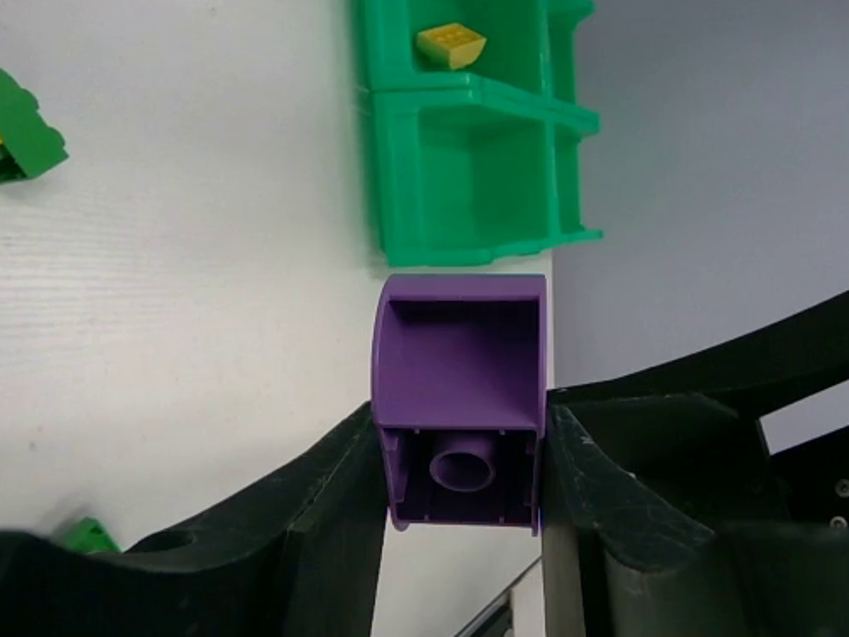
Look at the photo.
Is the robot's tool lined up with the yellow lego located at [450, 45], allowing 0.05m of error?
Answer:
No.
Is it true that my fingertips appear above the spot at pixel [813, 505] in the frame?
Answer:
Yes.
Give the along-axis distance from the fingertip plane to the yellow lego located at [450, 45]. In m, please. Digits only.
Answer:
0.427
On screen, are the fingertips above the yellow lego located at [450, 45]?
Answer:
No.
